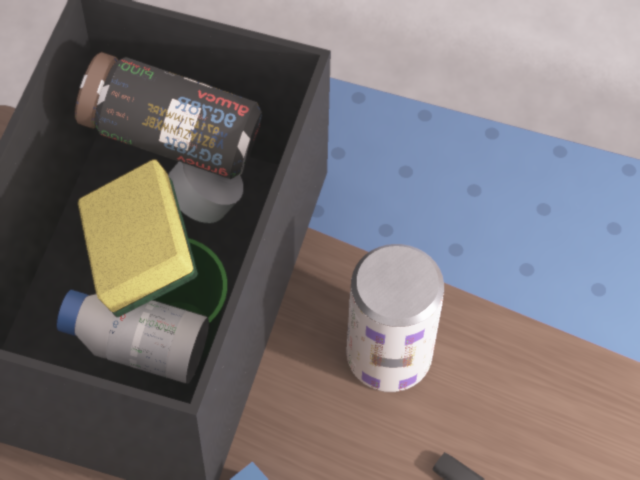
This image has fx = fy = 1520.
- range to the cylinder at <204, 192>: 44.3 in
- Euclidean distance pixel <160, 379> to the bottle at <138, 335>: 5.0 in
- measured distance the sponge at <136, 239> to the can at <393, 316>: 7.3 in
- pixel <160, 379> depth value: 45.7 in
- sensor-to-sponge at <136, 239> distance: 40.9 in
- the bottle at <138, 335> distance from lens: 40.9 in
